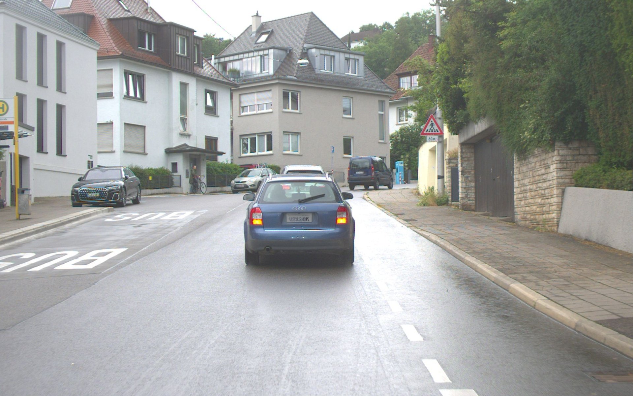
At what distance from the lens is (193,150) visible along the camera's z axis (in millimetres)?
67727

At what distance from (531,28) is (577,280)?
40.6ft

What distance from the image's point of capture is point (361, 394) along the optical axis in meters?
7.85

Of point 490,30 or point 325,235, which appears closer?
point 325,235

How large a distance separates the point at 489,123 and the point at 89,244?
13.6 metres

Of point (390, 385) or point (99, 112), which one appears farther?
point (99, 112)

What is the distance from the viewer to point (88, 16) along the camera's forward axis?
65.1 metres

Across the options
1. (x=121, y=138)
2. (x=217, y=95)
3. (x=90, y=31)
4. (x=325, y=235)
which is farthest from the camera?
(x=217, y=95)

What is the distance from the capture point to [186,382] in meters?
8.30

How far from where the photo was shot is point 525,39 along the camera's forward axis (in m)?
25.1

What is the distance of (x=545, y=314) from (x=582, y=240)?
827 cm

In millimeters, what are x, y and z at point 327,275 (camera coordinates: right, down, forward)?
(184, 1150, 16075)

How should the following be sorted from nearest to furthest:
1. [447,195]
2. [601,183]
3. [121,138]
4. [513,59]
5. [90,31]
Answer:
[601,183]
[513,59]
[447,195]
[90,31]
[121,138]

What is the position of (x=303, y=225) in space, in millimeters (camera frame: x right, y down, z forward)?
(-156, 465, 16618)

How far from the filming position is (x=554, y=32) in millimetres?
21617

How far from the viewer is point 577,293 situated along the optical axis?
1275 cm

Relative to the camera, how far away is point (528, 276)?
14748 millimetres

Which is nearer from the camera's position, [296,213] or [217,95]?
[296,213]

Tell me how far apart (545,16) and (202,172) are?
142ft

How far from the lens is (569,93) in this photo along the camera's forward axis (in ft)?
71.6

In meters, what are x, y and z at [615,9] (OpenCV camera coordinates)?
(4.96, -3.02, 18.65)

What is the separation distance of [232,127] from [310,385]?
66.8 metres

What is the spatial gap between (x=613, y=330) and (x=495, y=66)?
17.0 metres
